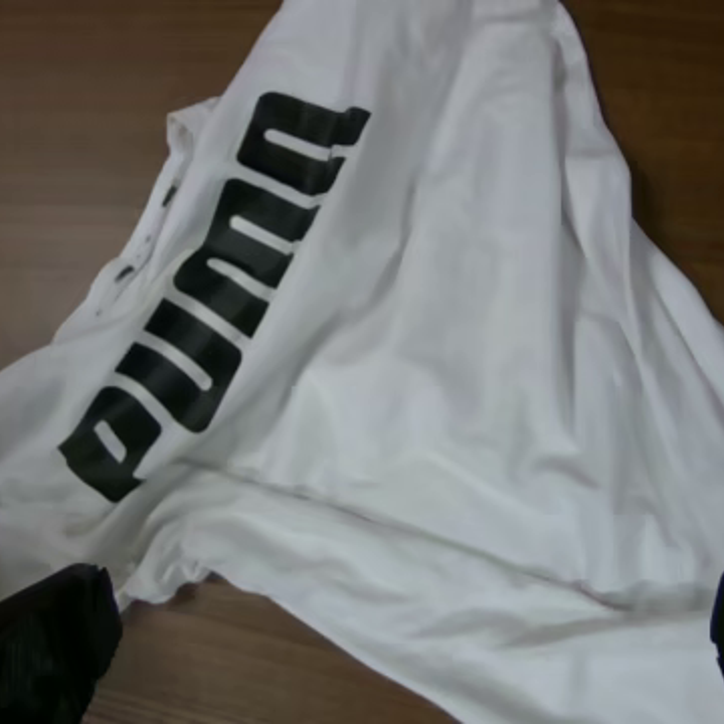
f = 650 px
- I need to center on the white fabric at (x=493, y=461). Shift left or right?
- Right.
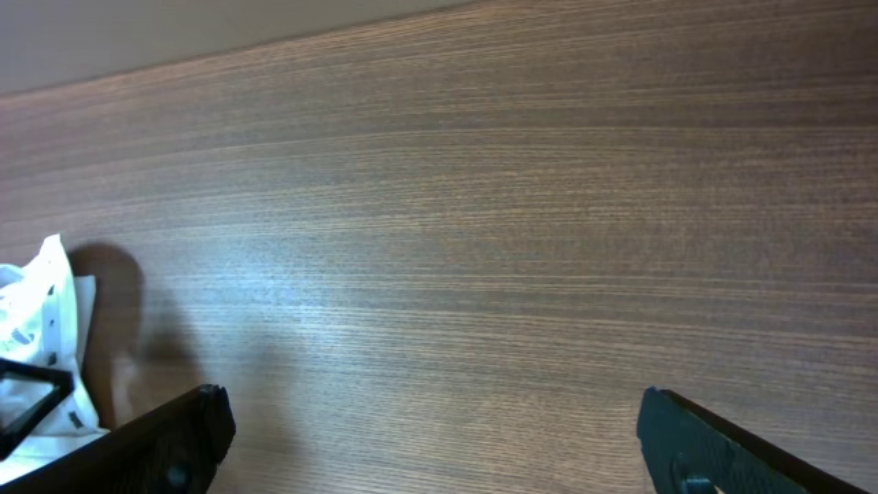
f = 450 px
- I need to center on the white fabric at (x=44, y=313). Shift left or right?
- Left.
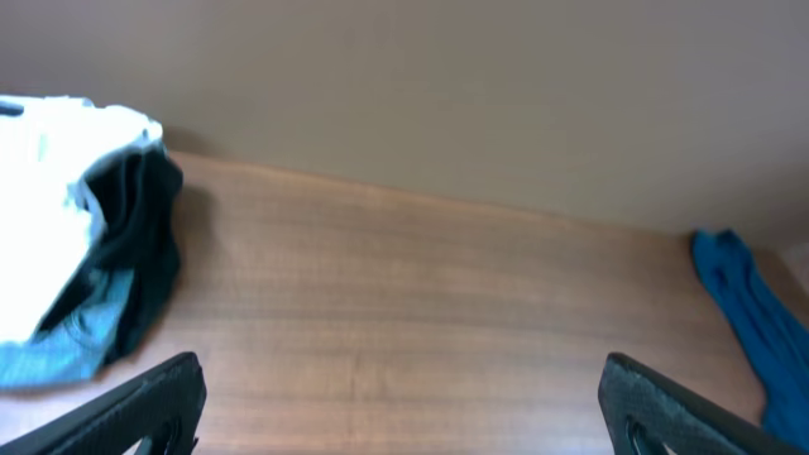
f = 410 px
- I need to center on the pale grey-blue garment at (x=60, y=359). Shift left or right?
- Left.
